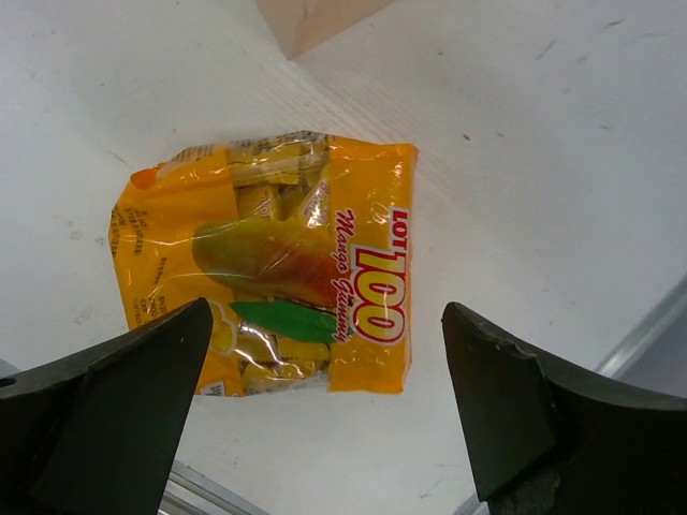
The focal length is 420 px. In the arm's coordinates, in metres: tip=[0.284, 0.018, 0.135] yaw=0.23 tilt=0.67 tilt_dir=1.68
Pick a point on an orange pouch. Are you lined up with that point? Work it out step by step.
Orange pouch: at (267, 280)
Spot straight below the gripper: (320, 274)
Error right in the picture ≈ -0.026 m
Error up in the picture ≈ -0.004 m
Picture right, in the arm's axes = (cos(yaw), sin(yaw)) = (cos(0.23), sin(0.23)) = (0.974, 0.228)
Picture up, in the arm's axes = (-sin(yaw), cos(yaw)) = (-0.228, 0.974)
Move = error right * picture right + error up * picture up = -0.026 * (0.974, 0.228) + (-0.004) * (-0.228, 0.974) = (-0.024, -0.010) m
New position = tip + move = (0.284, 0.018) + (-0.024, -0.010) = (0.260, 0.008) m
Distance to move = sqrt((-0.024)^2 + (-0.010)^2) = 0.026 m
Lined up (within 0.02 m)? 0.026 >= 0.02, so no
